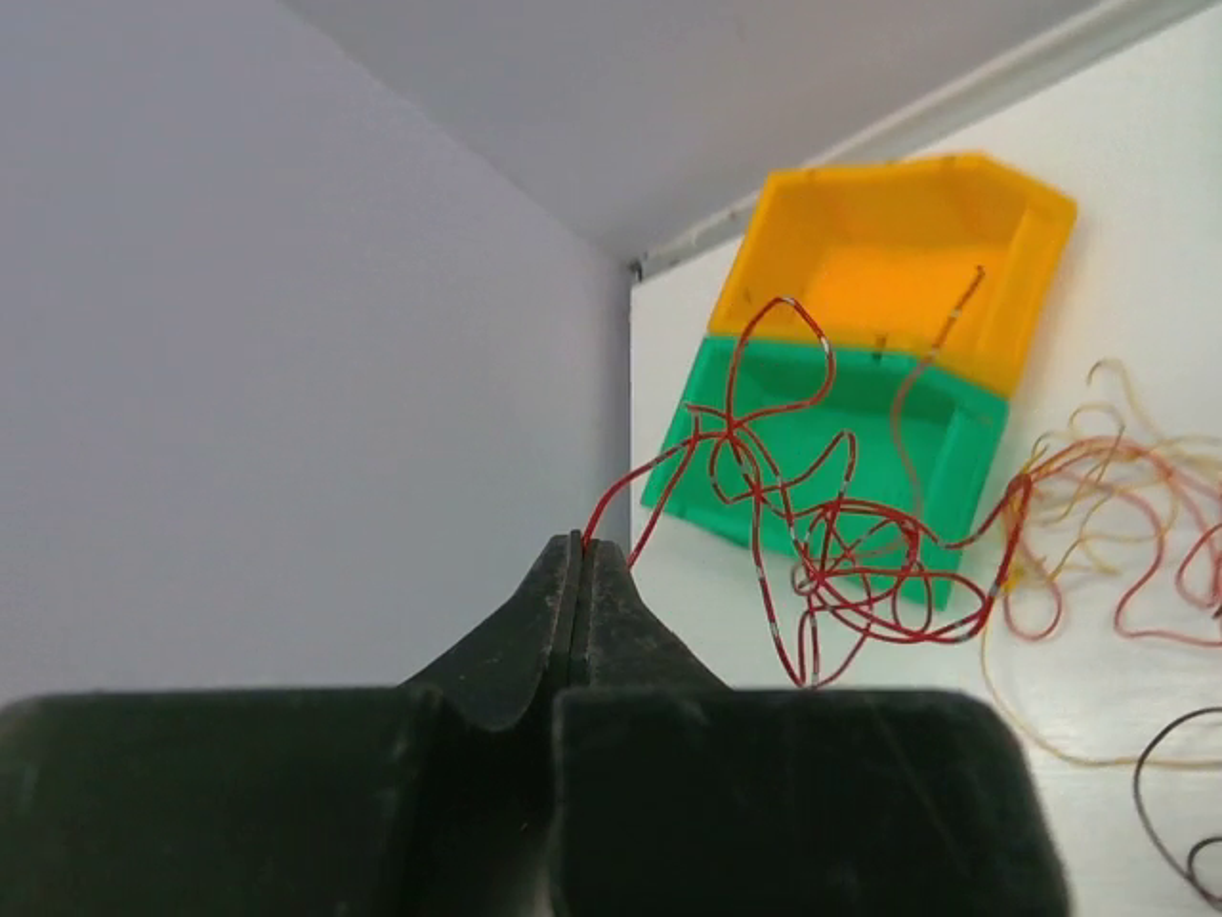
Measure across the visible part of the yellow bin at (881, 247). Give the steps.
Physical span: about 18.1 cm
Edge pixels: (750, 223), (1047, 287)
Span in the image = sqrt((1047 - 750)^2 + (287 - 223)^2) = 304 px
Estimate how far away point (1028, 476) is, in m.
0.402
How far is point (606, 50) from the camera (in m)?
0.510
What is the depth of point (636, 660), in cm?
8.5
